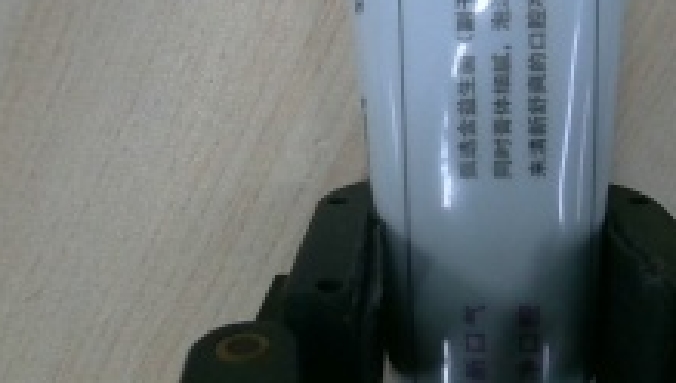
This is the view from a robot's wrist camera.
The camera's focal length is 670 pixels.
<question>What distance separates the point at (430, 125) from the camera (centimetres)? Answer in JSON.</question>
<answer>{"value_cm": 7.6}</answer>
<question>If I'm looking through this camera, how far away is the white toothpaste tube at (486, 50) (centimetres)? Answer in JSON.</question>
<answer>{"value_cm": 7.2}</answer>
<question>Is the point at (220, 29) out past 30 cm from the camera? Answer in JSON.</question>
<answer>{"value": false}</answer>
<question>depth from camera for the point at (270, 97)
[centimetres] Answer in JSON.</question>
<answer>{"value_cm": 10.8}</answer>
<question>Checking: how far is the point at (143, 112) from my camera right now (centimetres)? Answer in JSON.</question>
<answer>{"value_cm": 11.2}</answer>
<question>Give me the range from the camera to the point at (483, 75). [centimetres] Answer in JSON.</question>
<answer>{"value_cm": 7.3}</answer>
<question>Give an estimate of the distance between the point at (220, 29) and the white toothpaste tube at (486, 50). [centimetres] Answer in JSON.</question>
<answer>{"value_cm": 4.9}</answer>
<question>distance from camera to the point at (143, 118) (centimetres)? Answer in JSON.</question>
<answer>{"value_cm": 11.2}</answer>
